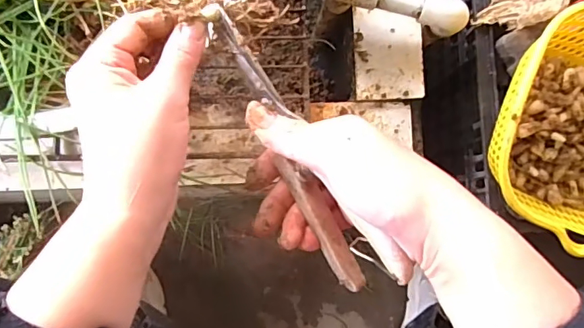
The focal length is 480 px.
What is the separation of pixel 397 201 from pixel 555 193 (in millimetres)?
302

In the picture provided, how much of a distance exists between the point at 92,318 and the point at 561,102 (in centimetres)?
44.3

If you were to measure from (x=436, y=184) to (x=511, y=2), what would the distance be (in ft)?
1.13

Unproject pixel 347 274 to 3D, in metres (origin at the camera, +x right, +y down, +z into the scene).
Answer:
(0.035, 0.071, 0.309)

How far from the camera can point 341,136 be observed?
25.6 centimetres

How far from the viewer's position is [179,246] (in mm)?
728

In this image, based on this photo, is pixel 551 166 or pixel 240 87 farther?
pixel 240 87

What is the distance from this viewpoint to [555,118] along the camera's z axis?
0.46 meters

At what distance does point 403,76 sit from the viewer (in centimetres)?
49.9

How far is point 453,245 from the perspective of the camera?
246mm

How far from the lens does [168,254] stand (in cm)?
72.3

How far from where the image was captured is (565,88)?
47.4 cm

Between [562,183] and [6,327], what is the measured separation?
0.48 m

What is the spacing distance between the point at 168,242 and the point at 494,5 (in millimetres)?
537

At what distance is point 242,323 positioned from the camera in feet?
2.43

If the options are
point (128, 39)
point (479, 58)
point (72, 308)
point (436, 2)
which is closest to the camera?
point (72, 308)

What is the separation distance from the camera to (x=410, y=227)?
0.813ft

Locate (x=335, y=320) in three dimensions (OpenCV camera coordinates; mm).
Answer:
(68, 242, 752)

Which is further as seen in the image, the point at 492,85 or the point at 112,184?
the point at 492,85

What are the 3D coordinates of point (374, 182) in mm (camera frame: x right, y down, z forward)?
(43, 10, 251)

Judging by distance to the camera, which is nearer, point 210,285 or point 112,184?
point 112,184

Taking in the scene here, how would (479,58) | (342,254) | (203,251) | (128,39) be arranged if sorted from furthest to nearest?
(203,251) → (479,58) → (342,254) → (128,39)

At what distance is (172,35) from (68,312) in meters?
0.16
